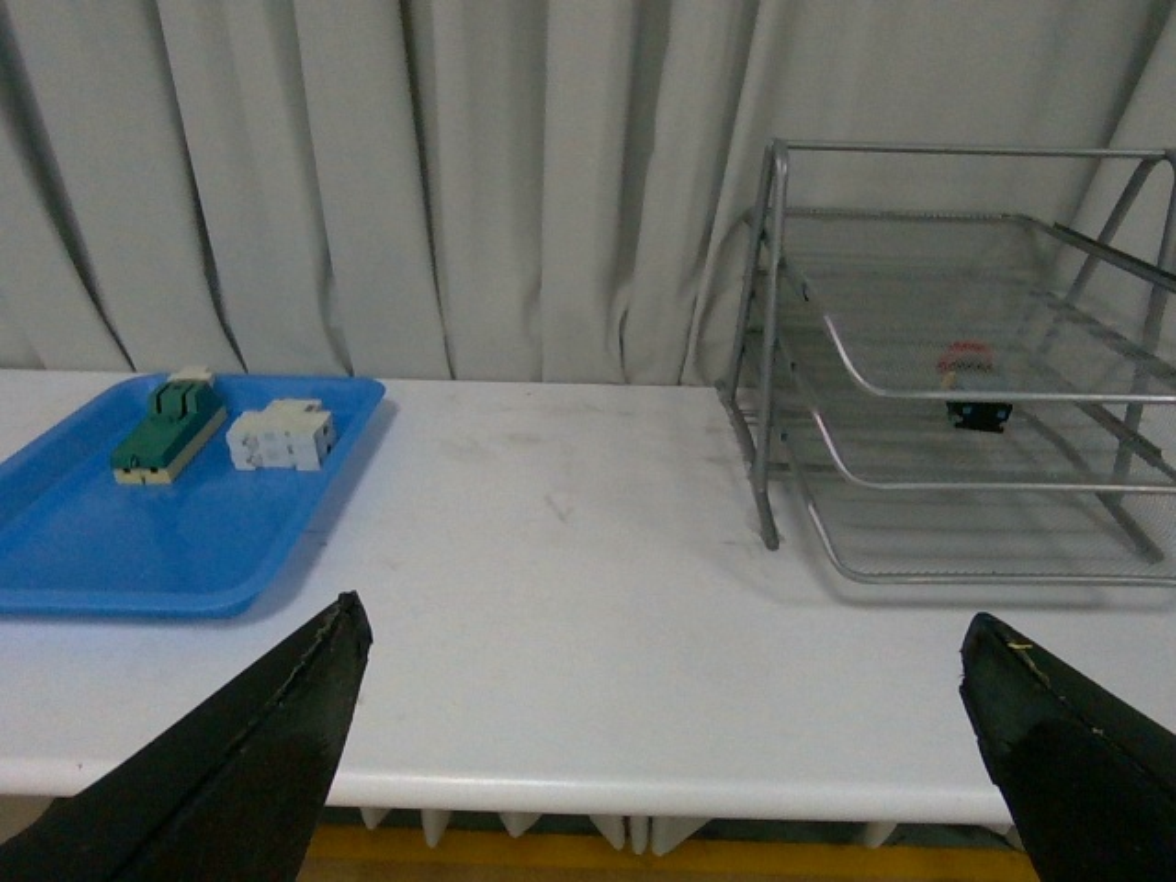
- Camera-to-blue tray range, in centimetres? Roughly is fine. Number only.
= 56
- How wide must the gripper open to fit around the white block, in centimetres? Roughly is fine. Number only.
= 8
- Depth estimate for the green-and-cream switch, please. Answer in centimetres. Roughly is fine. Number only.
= 61
